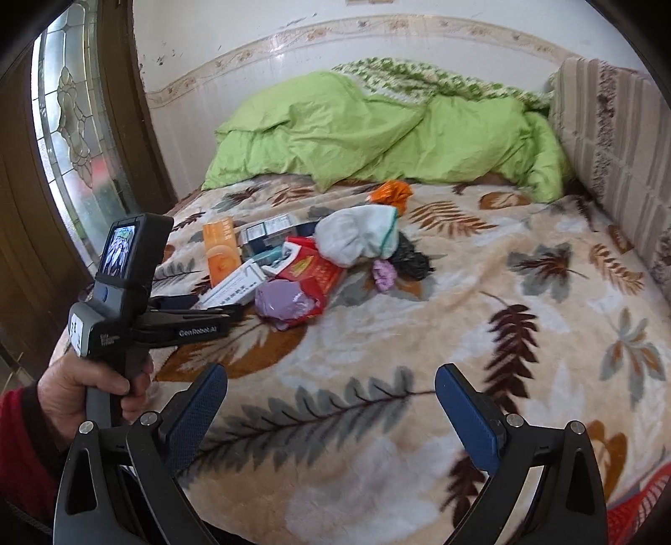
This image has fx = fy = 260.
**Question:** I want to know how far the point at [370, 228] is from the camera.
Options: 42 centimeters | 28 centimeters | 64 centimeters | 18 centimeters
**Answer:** 28 centimeters

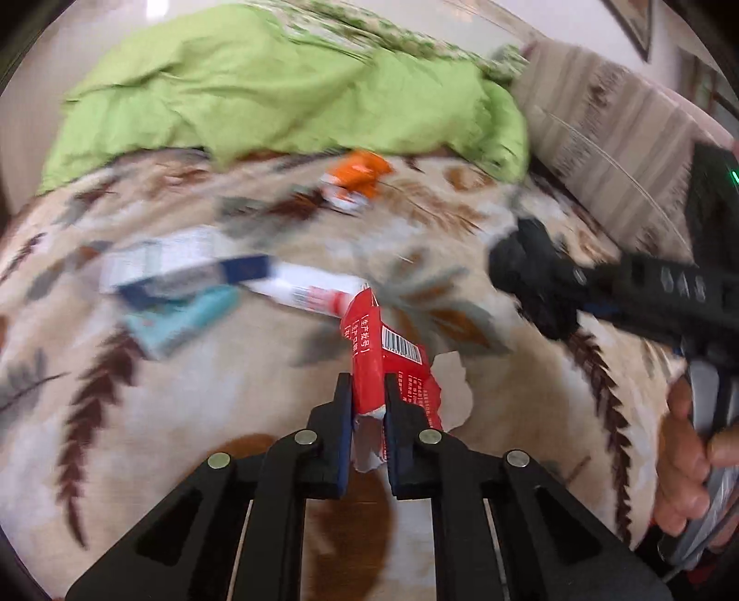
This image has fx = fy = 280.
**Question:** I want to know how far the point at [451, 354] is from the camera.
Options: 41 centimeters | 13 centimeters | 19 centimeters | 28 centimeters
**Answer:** 19 centimeters

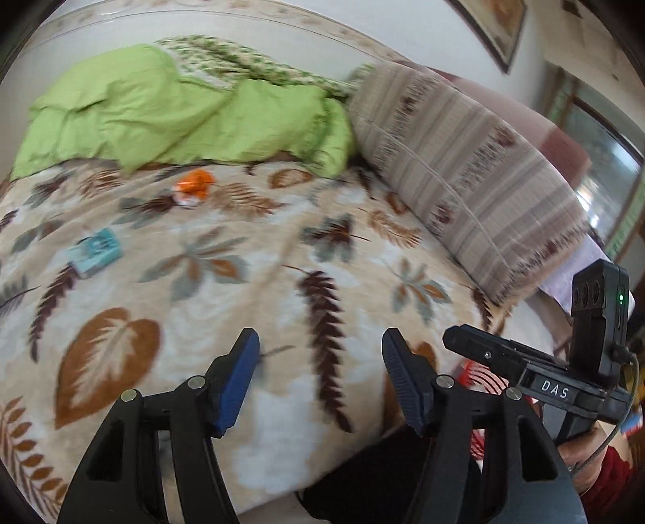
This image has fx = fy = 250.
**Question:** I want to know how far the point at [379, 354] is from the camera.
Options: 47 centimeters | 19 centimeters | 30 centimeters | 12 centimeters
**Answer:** 30 centimeters

